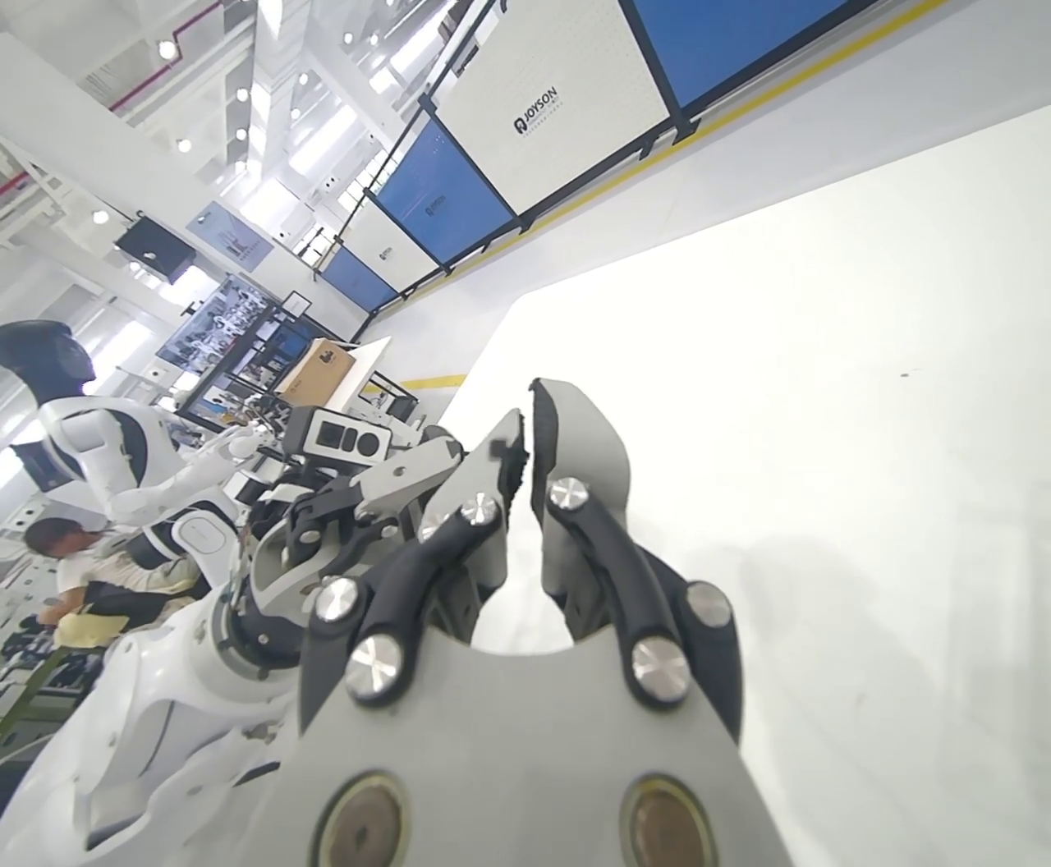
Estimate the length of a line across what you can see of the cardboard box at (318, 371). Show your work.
True span ≈ 30.7 cm
Edge pixels: (293, 405), (338, 346)
Apparent span = √((338 − 293)² + (405 − 346)²) = 74 px
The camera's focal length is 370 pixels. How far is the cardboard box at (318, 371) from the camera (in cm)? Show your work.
Depth = focal length × true span / apparent span = 370 × 30.7 / 74 = 153.5 cm
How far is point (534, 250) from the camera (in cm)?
273.0
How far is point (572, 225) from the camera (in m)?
2.523
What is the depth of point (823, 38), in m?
1.712
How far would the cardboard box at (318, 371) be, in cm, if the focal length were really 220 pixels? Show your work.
Depth = focal length × true span / apparent span = 220 × 30.7 / 74 = 91.3 cm
